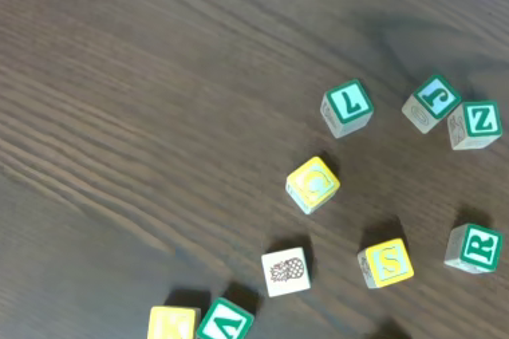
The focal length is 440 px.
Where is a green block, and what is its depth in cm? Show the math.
Pixel: (228, 322)
Endpoints: (207, 315), (244, 336)
Apparent size = √((244 - 207)² + (336 - 315)²) = 43 px
True size ≈ 3.0 cm
Depth = focal length · true size / apparent size = 440 · 3.0 / 43 = 30.7 cm
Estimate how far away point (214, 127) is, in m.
0.356
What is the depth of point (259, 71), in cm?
36.7
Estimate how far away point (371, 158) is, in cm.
36.3
